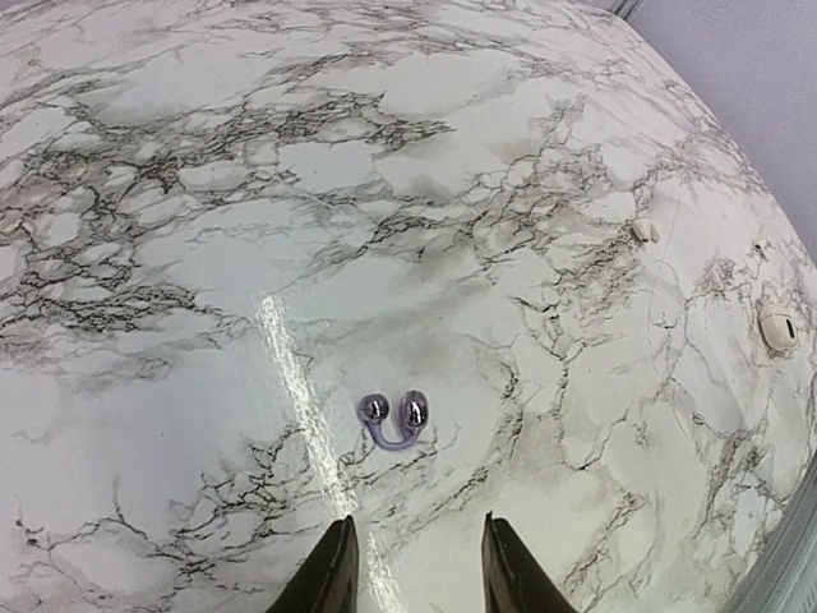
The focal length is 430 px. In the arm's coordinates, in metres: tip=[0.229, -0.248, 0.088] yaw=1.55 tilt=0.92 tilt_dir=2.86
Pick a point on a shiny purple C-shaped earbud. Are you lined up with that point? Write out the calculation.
Shiny purple C-shaped earbud: pixel (373, 409)
Going straight down, the gripper lands at: (358, 525)
Offset right in the image ≈ 0.004 m
Offset up in the image ≈ 0.049 m
Image right, in the arm's axes = (cos(yaw), sin(yaw)) = (cos(1.55), sin(1.55)) = (0.021, 1.000)
Image up, in the arm's axes = (-sin(yaw), cos(yaw)) = (-1.000, 0.021)
Move = offset right * image right + offset up * image up = 0.004 * (0.021, 1.000) + 0.049 * (-1.000, 0.021) = (-0.049, 0.005) m
New position = tip + move = (0.229, -0.248) + (-0.049, 0.005) = (0.180, -0.243) m
Distance to move = sqrt((-0.049)^2 + 0.005^2) = 0.049 m
Lined up (within 0.02 m)? 0.049 >= 0.02, so no
